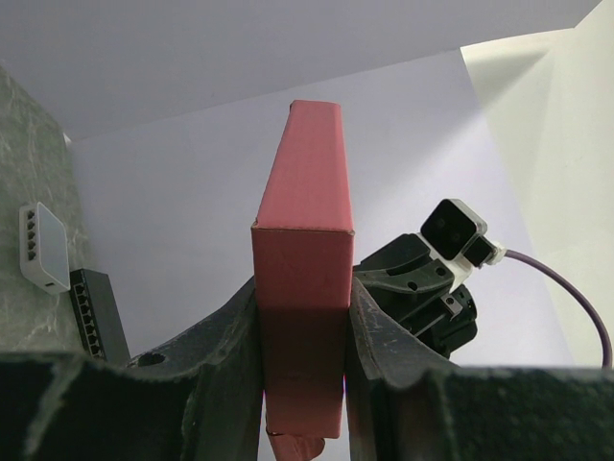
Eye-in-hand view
what depth is the surface at (605, 263) at
[A] 99 centimetres
[B] 58 centimetres
=> A
Looking at this photo, what's the depth of the surface at (437, 121)?
[A] 65 centimetres
[B] 94 centimetres
=> B
Between the surface at (153, 48) and the surface at (31, 310), what's closest to the camera?
[A] the surface at (31, 310)
[B] the surface at (153, 48)
=> A
How far off is the surface at (386, 30) from whoever took this picture?
[A] 165 centimetres
[B] 82 centimetres
=> B
Guess how far the surface at (37, 170) is from the lens.
[A] 122 centimetres
[B] 62 centimetres
[C] 240 centimetres
=> B
How far does the surface at (612, 184) lie from the point of view of this shot?
[A] 51 centimetres
[B] 103 centimetres
[C] 208 centimetres
[D] 25 centimetres
=> B
Based on this photo, what's the distance between the surface at (153, 48) and the surface at (612, 184)?
[A] 52 centimetres
[B] 24 centimetres
[C] 111 centimetres
=> C
